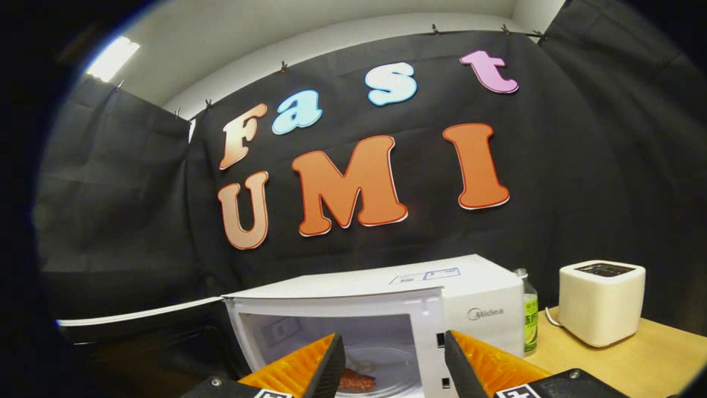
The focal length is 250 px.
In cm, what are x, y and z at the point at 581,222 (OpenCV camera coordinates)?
(66.2, 5.2, 47.3)

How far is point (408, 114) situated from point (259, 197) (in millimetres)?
605

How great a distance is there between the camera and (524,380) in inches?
2.16

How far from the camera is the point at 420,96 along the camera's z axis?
72.1cm

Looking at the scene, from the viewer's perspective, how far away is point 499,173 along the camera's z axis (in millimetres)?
595

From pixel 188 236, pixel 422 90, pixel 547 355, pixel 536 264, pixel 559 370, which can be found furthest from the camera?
pixel 188 236

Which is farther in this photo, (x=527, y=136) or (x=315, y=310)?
(x=527, y=136)

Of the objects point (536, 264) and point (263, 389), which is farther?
point (536, 264)

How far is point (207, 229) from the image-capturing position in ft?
3.080

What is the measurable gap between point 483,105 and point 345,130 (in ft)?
1.520

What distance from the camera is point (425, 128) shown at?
693 millimetres

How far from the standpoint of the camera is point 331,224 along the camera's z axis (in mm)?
731

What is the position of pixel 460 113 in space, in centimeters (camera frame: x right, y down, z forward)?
(32.0, -31.9, 66.7)

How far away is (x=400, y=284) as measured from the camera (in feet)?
0.815

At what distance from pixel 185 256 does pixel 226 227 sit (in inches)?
13.17

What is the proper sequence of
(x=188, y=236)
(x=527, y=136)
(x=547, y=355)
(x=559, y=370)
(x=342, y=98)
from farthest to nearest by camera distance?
(x=188, y=236) → (x=342, y=98) → (x=527, y=136) → (x=547, y=355) → (x=559, y=370)

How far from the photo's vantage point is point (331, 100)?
83.1 cm

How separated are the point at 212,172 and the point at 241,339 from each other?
0.948 meters

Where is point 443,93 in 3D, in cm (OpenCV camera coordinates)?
(27.9, -41.0, 69.7)

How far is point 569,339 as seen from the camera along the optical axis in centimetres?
25.0

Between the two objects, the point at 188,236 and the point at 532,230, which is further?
the point at 188,236

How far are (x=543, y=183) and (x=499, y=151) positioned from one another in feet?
0.563

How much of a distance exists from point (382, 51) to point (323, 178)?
0.654 metres
